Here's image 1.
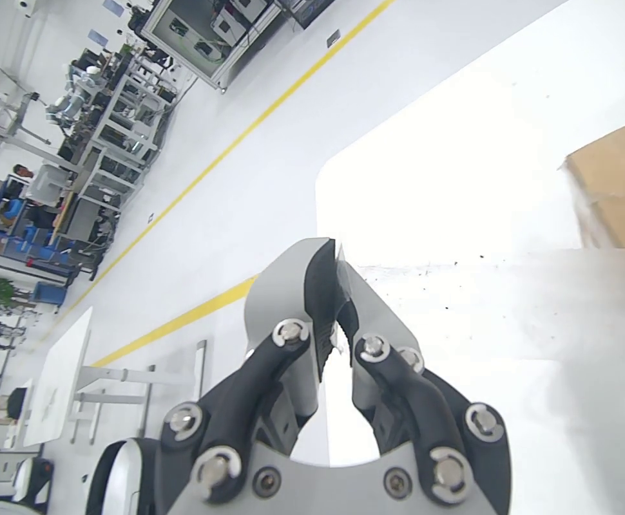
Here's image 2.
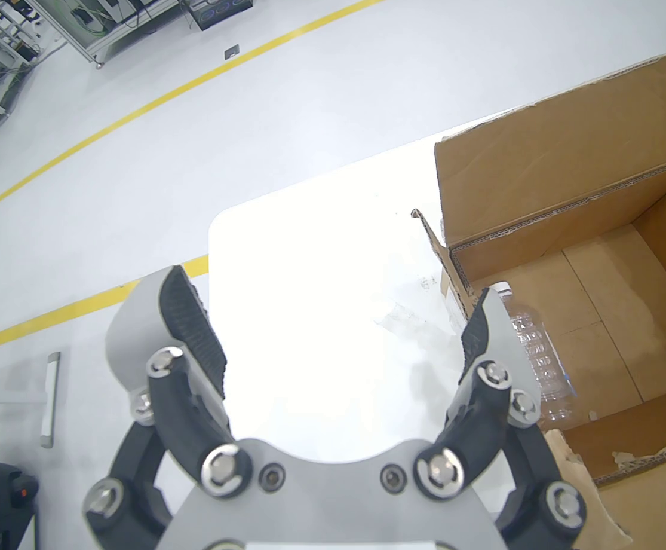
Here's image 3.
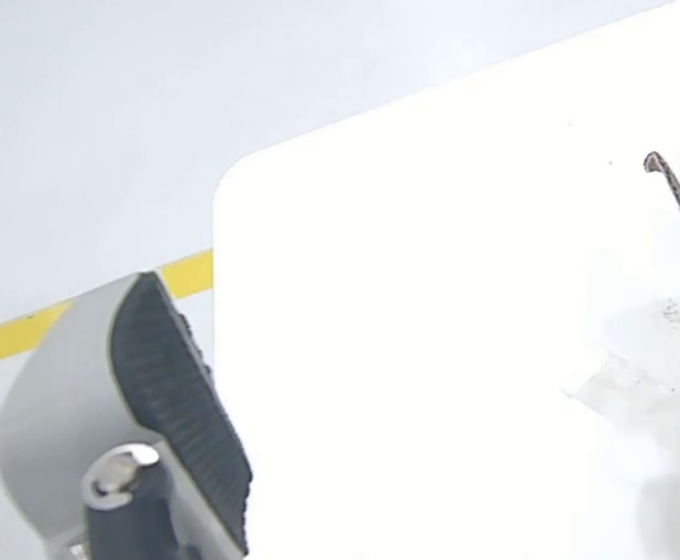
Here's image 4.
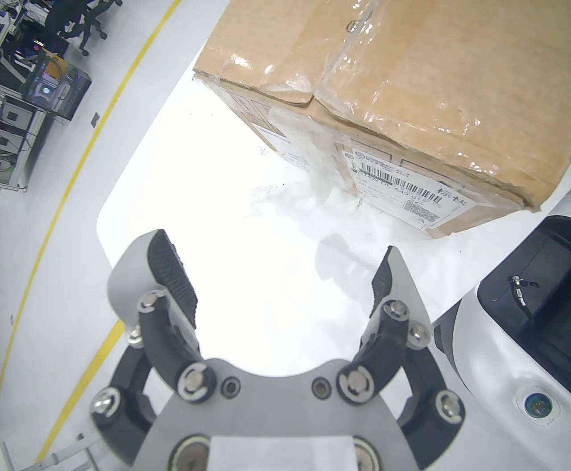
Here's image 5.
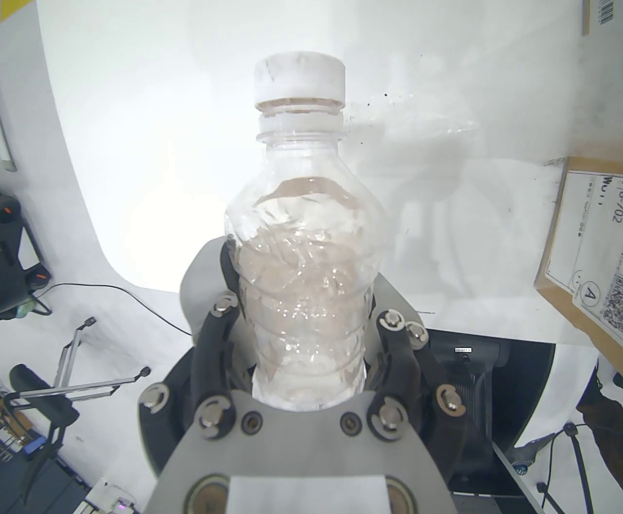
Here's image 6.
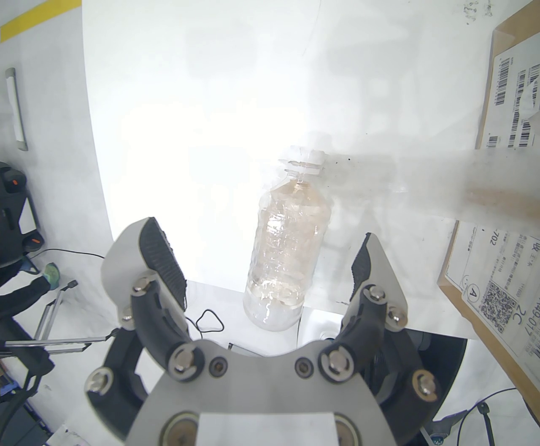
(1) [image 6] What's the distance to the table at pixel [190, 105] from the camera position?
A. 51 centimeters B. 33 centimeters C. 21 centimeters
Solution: C
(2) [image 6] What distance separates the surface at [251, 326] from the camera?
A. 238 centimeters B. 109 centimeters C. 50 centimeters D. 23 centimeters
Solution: B
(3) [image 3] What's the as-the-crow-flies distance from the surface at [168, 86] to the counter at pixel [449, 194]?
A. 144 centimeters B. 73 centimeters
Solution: A
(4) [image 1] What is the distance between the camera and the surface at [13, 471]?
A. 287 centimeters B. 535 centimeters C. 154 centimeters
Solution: A
